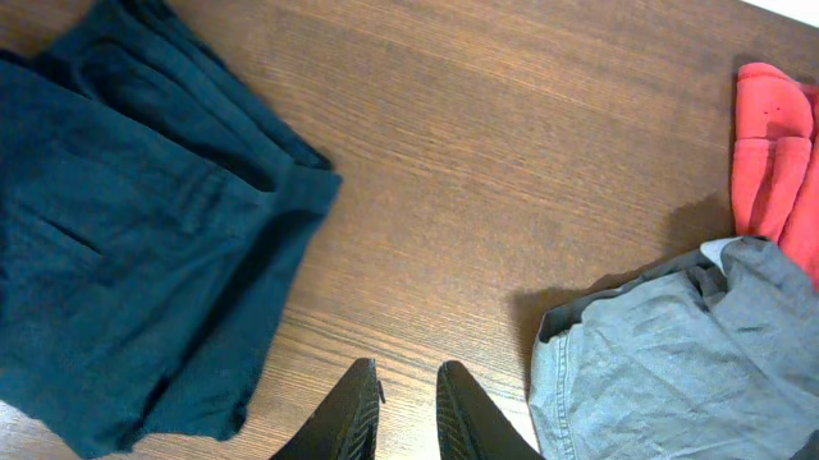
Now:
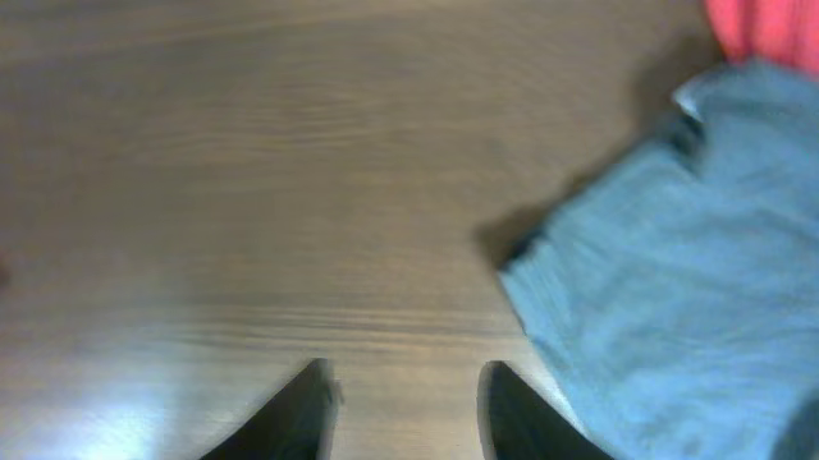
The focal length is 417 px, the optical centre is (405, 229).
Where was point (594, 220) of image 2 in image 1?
[614, 320]
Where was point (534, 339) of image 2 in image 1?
[534, 405]
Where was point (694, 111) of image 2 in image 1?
[720, 264]
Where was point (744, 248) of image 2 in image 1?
[714, 381]
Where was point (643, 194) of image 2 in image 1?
[656, 313]
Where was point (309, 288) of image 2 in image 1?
[342, 295]
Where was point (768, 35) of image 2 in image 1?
[771, 226]
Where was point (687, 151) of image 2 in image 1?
[701, 291]
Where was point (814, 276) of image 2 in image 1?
[755, 419]
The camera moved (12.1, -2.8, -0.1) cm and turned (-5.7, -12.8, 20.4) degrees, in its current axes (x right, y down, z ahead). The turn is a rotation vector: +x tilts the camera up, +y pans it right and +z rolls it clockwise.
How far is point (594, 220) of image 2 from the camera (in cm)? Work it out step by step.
In image 1: (614, 320)
Lens distortion: small
Corrected for the turn = (614, 320) rotated by (5.7, 12.8, -20.4) degrees = (759, 181)
Disparity in x = 759 - 594 = 165 px
Pixels from centre = 759 - 405 = 354 px
Depth = (focal length * move right - pixels from centre * move ahead) / disparity = (417 * 12.1 - 354 * (-0.1)) / 165 = (5045.7 - (-35.4)) / 165 = 5081.1 / 165 = 30.8 cm
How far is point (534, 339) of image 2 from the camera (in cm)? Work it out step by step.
In image 1: (534, 405)
Lens distortion: small
Corrected for the turn = (534, 405) rotated by (5.7, 12.8, -20.4) degrees = (691, 299)
Disparity in x = 691 - 534 = 157 px
Pixels from centre = 691 - 405 = 286 px
Depth = (focal length * move right - pixels from centre * move ahead) / disparity = (417 * 12.1 - 286 * (-0.1)) / 157 = (5045.7 - (-28.6)) / 157 = 5074.3 / 157 = 32.3 cm
